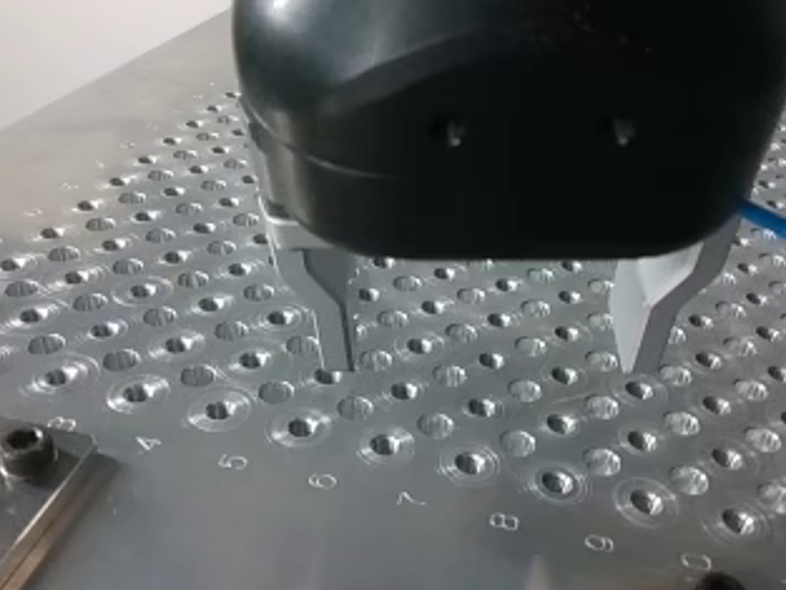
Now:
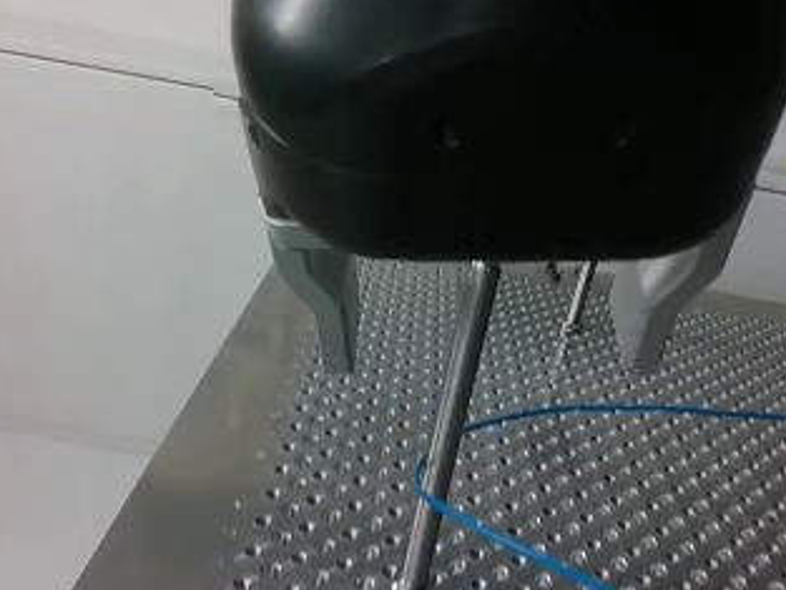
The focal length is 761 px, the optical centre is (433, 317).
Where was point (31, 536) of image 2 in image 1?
hidden
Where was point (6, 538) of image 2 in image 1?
hidden
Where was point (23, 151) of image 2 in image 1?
out of view
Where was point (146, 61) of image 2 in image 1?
out of view
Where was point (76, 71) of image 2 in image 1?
out of view
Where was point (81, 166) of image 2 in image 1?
out of view
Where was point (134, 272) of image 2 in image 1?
hidden
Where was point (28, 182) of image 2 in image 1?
out of view
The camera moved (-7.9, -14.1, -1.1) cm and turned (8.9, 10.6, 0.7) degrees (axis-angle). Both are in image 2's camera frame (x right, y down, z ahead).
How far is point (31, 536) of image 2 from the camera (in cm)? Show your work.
In image 1: hidden, so can't triangulate
Depth: about 118.8 cm
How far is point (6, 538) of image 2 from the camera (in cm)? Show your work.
In image 1: hidden, so can't triangulate
Depth: about 117.5 cm
